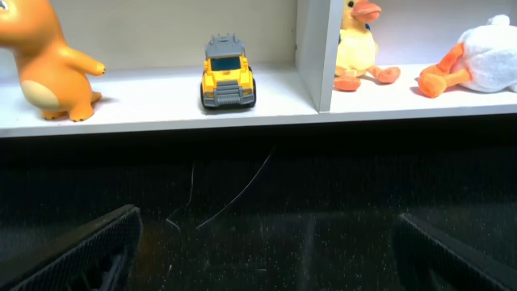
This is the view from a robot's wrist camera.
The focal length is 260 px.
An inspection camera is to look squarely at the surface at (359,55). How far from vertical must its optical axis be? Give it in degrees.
75
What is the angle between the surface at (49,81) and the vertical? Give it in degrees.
9
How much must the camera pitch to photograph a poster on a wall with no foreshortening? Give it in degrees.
35
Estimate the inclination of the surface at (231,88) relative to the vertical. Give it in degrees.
14
